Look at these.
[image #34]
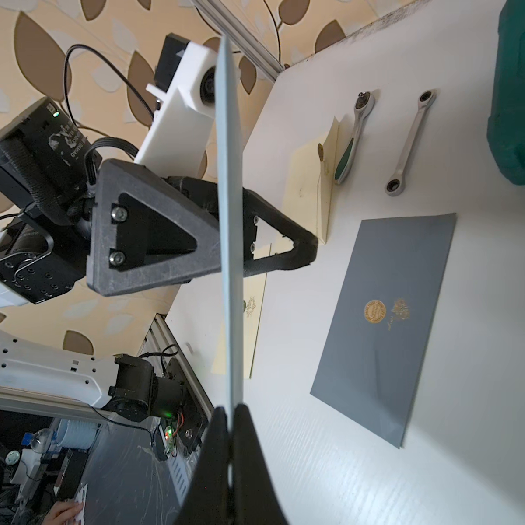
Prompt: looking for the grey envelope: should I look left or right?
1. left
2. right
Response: 2

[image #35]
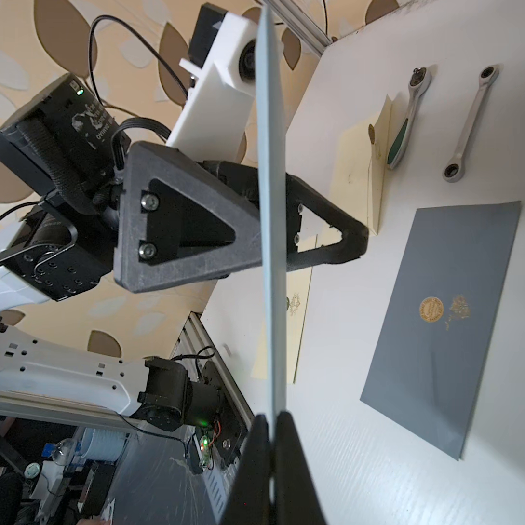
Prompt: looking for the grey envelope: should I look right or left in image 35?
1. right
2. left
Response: 1

